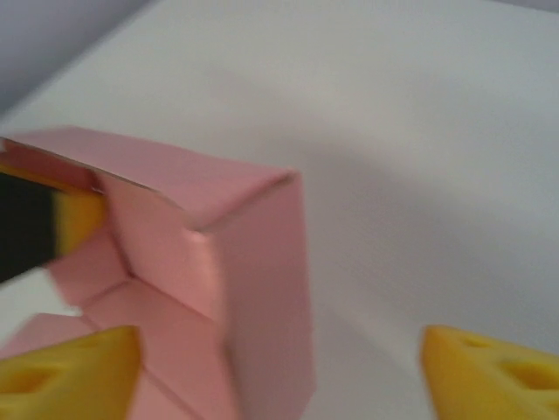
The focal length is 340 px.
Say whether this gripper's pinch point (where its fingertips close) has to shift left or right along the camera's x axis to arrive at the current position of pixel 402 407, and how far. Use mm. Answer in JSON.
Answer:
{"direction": "right", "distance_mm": 81}

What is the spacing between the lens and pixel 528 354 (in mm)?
73

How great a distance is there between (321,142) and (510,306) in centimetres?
21.8

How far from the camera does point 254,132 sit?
1.264 feet

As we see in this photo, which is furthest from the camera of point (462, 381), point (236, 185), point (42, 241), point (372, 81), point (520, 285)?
point (372, 81)

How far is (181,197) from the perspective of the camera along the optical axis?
0.097 m

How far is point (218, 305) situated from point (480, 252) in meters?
0.244

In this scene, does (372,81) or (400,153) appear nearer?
(400,153)

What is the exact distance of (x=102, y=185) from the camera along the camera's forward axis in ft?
0.646

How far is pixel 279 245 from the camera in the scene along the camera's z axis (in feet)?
0.356

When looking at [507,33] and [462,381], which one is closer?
[462,381]

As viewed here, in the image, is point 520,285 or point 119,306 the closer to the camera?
point 119,306

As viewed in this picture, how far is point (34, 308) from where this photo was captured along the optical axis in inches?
12.86

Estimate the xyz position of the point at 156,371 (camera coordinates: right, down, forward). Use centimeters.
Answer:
(-6.1, 8.0, 16.7)

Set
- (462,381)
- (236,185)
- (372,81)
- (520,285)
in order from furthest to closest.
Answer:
(372,81), (520,285), (236,185), (462,381)

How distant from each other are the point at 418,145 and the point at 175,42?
0.400 metres

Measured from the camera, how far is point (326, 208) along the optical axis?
316 mm

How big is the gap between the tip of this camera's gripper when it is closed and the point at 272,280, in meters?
0.022

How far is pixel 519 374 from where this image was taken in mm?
71

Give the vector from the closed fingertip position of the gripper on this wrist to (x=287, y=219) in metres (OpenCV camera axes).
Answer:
(0.001, -0.033, 0.016)

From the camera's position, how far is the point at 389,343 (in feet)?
0.816

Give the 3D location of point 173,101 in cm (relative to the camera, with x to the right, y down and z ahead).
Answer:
(-14.2, -14.1, 44.7)

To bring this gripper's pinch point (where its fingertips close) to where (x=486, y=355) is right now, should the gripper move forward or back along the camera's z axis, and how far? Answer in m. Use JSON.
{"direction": "back", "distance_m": 0.021}

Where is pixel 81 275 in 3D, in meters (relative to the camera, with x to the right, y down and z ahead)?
(-0.120, 0.039, 0.204)

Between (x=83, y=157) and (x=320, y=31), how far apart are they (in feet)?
1.292

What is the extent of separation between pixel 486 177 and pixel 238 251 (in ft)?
0.918

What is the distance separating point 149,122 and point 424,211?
0.346 m
